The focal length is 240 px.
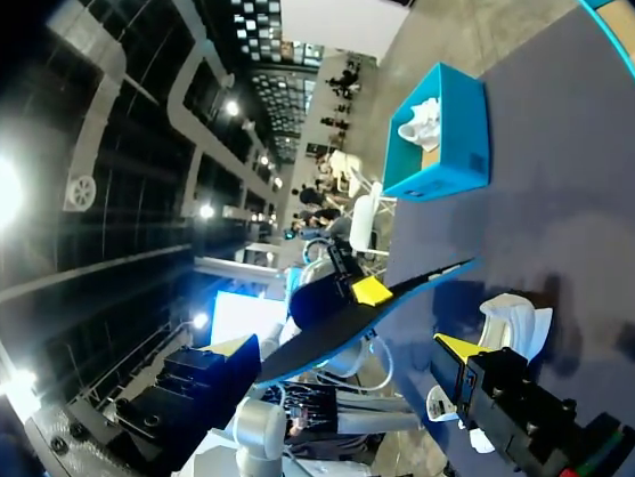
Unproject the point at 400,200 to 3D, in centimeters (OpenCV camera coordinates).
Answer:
(34.6, -16.4, 95.8)

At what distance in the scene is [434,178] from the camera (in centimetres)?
49.2

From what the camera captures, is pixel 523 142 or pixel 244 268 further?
pixel 244 268

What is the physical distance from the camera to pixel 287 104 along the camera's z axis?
22.653ft

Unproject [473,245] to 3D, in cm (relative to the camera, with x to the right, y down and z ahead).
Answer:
(34.9, 1.3, 45.8)

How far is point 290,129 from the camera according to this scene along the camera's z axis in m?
7.39

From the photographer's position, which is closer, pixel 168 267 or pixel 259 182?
pixel 168 267

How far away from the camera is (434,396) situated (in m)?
0.27

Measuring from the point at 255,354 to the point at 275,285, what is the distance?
641.6 centimetres

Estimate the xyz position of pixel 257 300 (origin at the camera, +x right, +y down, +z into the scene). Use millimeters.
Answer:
(-528, 525, 1973)

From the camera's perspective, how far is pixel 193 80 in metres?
4.36

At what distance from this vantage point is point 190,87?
14.466 feet

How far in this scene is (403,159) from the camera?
0.77 meters

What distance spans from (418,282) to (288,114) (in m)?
8.16

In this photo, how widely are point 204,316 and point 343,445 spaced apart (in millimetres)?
5588

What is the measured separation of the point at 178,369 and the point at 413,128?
0.81 m

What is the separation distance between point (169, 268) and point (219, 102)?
4.69 m

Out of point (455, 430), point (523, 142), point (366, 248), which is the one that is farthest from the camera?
point (366, 248)

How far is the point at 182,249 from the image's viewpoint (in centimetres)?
574.7

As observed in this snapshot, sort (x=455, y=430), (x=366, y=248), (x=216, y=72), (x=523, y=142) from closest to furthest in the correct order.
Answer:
(x=523, y=142) < (x=455, y=430) < (x=366, y=248) < (x=216, y=72)

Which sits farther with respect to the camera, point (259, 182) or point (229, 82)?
point (259, 182)

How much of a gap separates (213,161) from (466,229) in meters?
7.09

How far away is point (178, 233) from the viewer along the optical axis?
5526 millimetres
